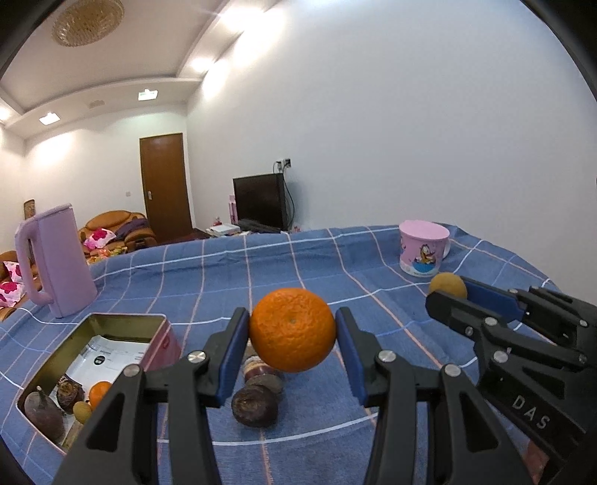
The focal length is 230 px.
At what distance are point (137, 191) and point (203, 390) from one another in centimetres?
446.9

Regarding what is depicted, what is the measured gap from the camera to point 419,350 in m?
0.203

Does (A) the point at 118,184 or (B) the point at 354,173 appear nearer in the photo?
(B) the point at 354,173

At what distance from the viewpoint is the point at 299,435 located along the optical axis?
0.450 feet

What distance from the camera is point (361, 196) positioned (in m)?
1.254

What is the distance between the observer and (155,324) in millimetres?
227

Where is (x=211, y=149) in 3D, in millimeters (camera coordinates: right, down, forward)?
(-1125, -1473, 2809)

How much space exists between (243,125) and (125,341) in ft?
7.604

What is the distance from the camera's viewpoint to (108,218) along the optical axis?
278.8 cm

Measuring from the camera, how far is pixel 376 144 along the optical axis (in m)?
1.067

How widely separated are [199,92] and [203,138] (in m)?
0.939

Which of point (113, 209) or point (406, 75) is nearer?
point (406, 75)

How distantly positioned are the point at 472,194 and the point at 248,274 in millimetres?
971

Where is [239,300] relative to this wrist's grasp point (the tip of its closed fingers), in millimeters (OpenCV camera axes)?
(-82, 36, 217)

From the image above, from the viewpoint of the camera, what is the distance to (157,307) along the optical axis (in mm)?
328

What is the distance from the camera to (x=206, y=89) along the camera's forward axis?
2.571 m

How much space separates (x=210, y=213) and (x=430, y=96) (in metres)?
3.289

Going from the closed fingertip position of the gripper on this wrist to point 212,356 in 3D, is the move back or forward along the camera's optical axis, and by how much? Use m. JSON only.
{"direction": "back", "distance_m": 0.053}

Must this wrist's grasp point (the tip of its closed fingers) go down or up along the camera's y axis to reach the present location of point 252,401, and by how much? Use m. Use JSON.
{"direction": "down", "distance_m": 0.079}

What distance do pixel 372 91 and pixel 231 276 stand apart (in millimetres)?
1210

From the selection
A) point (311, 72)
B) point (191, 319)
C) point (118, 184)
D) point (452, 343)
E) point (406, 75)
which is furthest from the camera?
point (118, 184)

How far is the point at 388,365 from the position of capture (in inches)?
2.76

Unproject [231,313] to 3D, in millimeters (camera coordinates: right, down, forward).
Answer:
(-87, 83, 310)

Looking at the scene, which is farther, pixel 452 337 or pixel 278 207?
pixel 278 207

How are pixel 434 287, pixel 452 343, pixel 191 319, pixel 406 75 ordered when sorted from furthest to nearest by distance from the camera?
1. pixel 406 75
2. pixel 191 319
3. pixel 452 343
4. pixel 434 287

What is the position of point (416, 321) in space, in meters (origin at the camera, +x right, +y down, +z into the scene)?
(0.158, 0.084, 0.251)

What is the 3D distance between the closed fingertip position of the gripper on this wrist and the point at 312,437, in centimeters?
10.7
